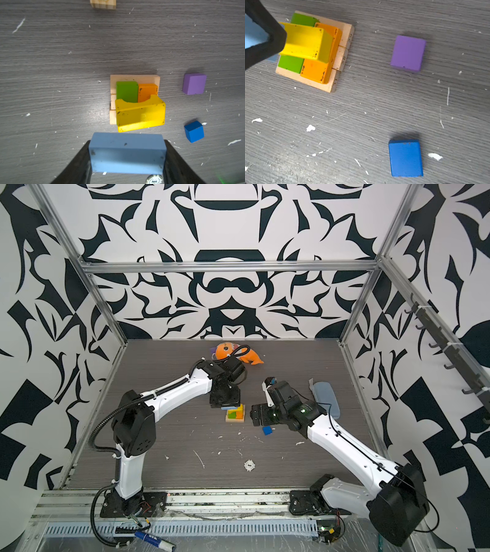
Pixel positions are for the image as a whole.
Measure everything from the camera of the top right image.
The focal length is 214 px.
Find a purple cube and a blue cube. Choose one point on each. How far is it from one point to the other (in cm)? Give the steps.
Purple cube: at (408, 53), depth ≈ 21.6 cm
Blue cube: at (405, 158), depth ≈ 20.6 cm
Offset in the image plane ≈ 9.6 cm
Depth offset = 21.6 - 20.6 = 1.0 cm
Distance = sqrt(offset in the image plane^2 + depth offset^2) = sqrt(9.6^2 + 1.0^2) = 9.7 cm
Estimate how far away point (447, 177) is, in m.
0.208
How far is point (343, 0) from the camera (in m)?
0.259
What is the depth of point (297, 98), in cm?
26.3
